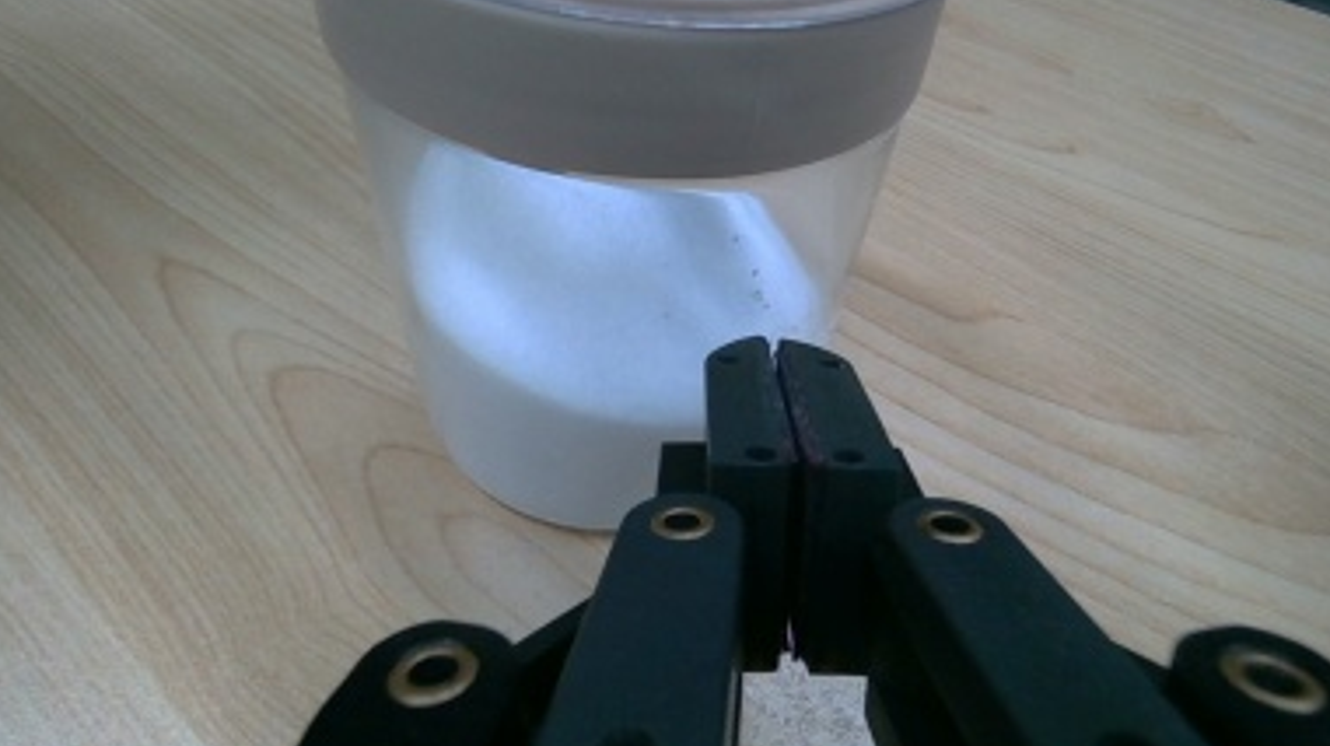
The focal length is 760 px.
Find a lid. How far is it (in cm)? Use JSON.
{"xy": [631, 68], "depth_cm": 7.1}
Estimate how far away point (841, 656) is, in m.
0.081
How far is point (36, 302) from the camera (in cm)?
15.8
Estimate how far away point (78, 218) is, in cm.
17.6
